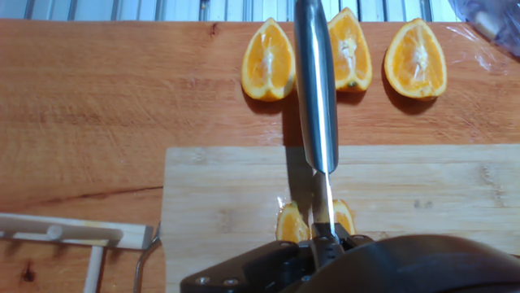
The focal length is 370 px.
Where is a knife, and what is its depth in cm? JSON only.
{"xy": [314, 64], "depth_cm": 20.3}
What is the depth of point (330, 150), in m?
0.200
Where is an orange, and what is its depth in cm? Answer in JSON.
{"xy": [414, 58], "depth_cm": 32.7}
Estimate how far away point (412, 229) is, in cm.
30.1
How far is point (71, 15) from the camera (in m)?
0.382
